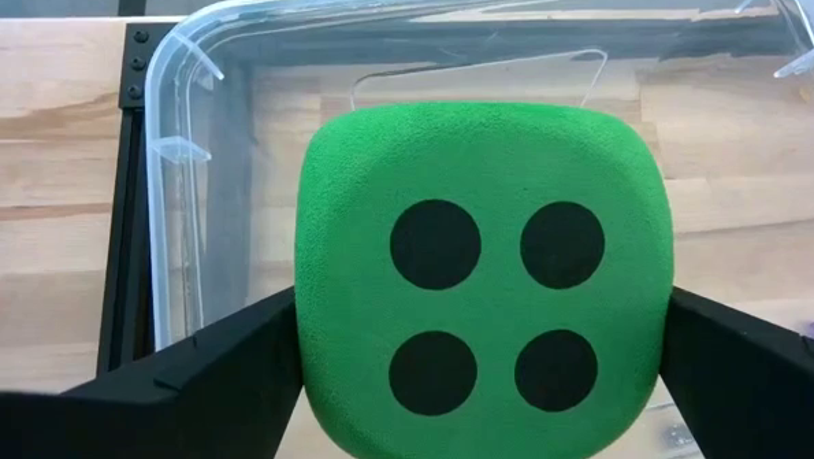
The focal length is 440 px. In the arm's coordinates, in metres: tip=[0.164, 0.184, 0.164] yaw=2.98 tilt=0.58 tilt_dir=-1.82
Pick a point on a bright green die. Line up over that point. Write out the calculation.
Bright green die: pixel (487, 282)
Spot straight below the gripper: (482, 296)
Gap right in the image ≈ -0.002 m
Gap up in the image ≈ 0.001 m
Image right, in the arm's axes = (cos(yaw), sin(yaw)) = (cos(2.98), sin(2.98)) = (-0.987, 0.161)
Image up, in the arm's axes = (-sin(yaw), cos(yaw)) = (-0.161, -0.987)
Move = gap right × image right + gap up × image up = -0.002 × (-0.987, 0.161) + 0.001 × (-0.161, -0.987) = (0.002, -0.001) m
Target = tip + move = (0.164, 0.184) + (0.002, -0.001) = (0.166, 0.183) m
Distance to move = √(0.002² + (-0.001)²) = 0.002 m
Lined up before the move (within 0.02 m)? 0.002 < 0.02, so yes
